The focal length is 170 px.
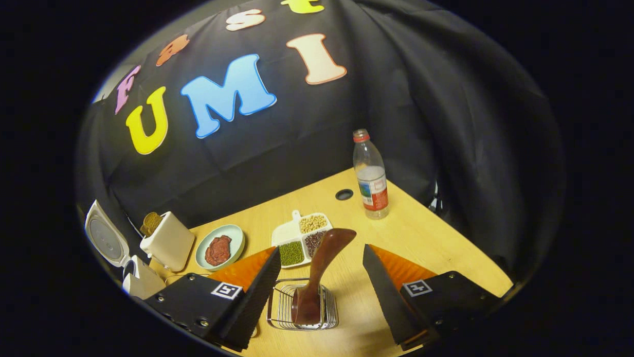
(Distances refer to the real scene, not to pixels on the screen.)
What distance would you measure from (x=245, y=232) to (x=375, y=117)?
0.653 metres

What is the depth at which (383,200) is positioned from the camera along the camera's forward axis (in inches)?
12.06

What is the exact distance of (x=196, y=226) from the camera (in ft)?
2.073

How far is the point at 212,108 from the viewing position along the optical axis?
18.79 inches

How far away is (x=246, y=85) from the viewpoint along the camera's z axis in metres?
0.474

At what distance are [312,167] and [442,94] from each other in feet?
1.918

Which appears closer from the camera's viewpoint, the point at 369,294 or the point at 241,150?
the point at 369,294

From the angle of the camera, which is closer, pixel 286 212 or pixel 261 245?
pixel 261 245

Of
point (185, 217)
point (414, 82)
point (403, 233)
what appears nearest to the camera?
point (403, 233)

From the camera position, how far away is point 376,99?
0.537 m

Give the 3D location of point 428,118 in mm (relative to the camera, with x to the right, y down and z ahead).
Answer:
(411, -254, 470)

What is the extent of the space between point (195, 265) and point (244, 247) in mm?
224

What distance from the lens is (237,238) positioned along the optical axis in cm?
41.6

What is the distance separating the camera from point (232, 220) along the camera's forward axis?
21.65 inches

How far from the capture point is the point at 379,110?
0.551m

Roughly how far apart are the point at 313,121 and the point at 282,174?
10.15 inches

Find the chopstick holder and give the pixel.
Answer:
(280, 313)

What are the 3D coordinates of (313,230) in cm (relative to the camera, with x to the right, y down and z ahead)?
(-0.8, 13.2, 35.3)
